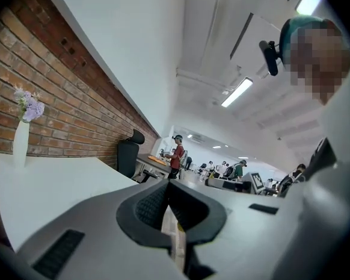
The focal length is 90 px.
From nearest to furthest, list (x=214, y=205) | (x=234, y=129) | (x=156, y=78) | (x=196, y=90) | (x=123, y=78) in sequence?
(x=214, y=205)
(x=123, y=78)
(x=156, y=78)
(x=196, y=90)
(x=234, y=129)

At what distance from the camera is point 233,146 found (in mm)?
3653

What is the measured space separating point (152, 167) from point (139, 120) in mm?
938

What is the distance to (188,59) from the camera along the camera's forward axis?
1.73 m

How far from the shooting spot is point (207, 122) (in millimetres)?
3620

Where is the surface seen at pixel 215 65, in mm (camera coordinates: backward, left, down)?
(-1649, -994, -1715)

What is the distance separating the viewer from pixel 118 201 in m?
0.06

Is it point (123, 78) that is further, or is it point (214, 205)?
point (123, 78)

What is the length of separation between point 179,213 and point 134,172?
1.49m

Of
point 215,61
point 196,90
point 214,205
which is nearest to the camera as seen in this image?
point 214,205

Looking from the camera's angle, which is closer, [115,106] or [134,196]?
[134,196]

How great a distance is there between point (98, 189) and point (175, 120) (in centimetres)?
343.8

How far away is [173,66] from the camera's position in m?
1.49

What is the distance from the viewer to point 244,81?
1.45 meters

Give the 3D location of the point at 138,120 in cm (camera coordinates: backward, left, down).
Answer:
(-142.9, 60.9, -32.1)

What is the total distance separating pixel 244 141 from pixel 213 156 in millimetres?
2060

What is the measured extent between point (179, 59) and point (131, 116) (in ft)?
5.59

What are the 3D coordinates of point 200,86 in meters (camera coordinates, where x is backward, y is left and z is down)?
(-2.474, -0.818, -1.600)

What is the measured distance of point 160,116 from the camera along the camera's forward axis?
214.5 centimetres

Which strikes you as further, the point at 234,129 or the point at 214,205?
the point at 234,129

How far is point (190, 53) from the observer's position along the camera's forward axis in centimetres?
155.2

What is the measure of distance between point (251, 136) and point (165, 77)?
4436mm

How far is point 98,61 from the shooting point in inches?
13.31
